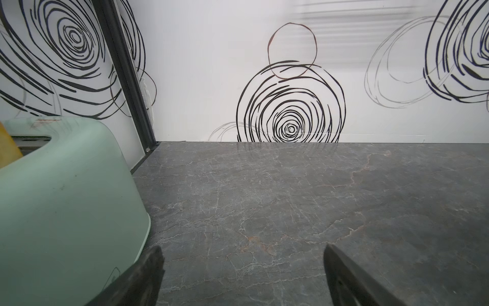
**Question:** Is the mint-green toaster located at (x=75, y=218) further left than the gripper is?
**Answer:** yes

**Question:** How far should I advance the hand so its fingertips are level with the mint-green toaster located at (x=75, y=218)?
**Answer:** 3.7 centimeters

